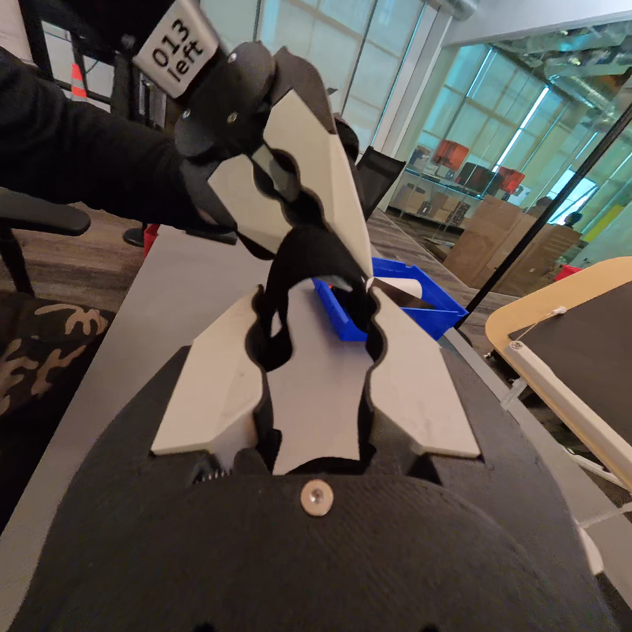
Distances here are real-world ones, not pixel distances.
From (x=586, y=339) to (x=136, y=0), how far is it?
494mm

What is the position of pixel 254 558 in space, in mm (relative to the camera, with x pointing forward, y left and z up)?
(42, 10, -39)

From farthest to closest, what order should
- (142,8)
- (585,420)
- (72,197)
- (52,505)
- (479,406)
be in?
1. (72,197)
2. (585,420)
3. (52,505)
4. (142,8)
5. (479,406)

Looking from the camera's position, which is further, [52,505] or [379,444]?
[52,505]

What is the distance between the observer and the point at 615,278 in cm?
36.0

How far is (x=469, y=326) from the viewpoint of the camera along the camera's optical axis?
7.983 ft

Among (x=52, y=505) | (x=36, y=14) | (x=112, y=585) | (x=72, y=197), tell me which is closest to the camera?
(x=112, y=585)

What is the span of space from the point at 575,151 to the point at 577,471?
6174 mm

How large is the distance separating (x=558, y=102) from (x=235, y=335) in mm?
7101

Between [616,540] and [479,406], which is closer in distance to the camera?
[479,406]

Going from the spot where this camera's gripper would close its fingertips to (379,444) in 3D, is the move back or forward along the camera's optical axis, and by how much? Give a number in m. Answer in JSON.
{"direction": "back", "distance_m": 0.077}

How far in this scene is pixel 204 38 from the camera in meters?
0.141

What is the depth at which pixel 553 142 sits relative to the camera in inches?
183.36

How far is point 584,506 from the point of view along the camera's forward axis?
40.1cm

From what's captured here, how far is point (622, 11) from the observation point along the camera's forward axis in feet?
6.942

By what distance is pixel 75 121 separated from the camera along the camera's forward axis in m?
0.264

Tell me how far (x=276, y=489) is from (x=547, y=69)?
6.421 m

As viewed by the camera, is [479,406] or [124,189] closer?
[479,406]

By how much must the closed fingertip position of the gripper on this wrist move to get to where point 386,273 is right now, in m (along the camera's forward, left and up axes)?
(0.554, -0.187, 0.099)

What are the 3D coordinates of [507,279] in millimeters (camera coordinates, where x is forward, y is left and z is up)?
(3382, -2445, 460)

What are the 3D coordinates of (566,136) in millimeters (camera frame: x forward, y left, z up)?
(4504, -4252, 3050)

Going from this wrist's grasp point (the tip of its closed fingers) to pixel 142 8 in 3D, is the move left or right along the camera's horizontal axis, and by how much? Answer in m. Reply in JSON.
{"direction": "left", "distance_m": 0.078}

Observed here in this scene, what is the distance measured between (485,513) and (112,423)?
8.5cm

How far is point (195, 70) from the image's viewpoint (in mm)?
151

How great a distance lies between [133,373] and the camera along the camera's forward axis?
1.110ft

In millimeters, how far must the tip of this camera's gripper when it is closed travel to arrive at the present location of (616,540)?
575

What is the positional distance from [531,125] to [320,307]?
653.4cm
